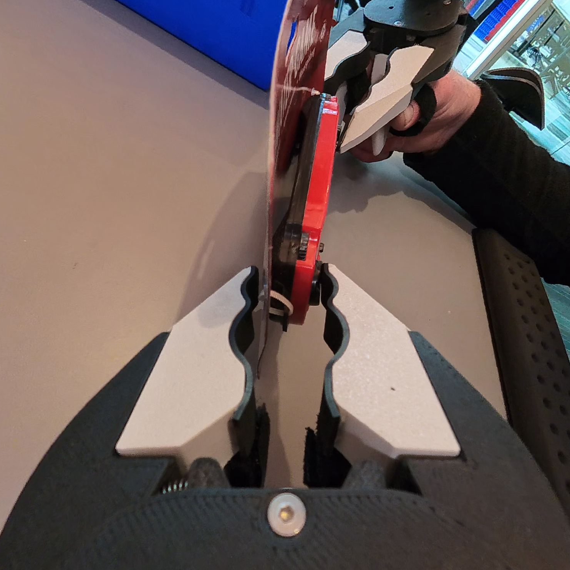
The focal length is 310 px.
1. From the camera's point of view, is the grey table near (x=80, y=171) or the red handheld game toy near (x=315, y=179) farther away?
the grey table
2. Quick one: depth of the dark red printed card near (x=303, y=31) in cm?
about 13.0 cm
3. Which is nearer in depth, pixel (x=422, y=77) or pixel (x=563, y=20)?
pixel (x=422, y=77)
